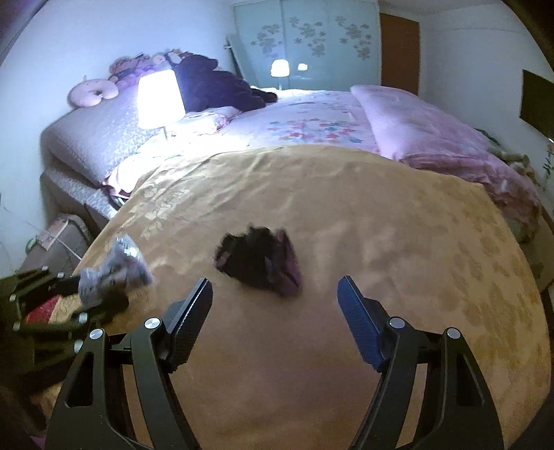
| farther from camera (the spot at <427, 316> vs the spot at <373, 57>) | The spot at <373, 57> |
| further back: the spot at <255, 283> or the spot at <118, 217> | The spot at <118, 217> |
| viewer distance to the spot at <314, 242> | 192 millimeters |
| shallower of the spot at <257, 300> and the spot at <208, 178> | The spot at <257, 300> |
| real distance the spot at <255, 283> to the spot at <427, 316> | 141 millimeters |
